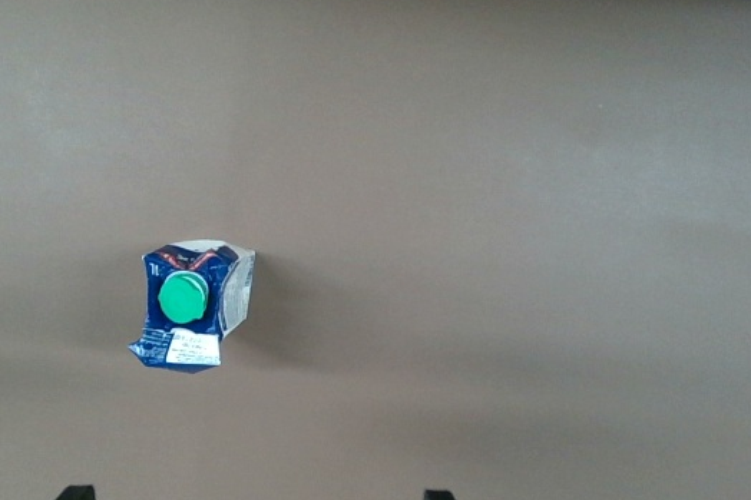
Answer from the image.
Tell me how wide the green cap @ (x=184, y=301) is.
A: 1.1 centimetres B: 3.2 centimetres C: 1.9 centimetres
B: 3.2 centimetres
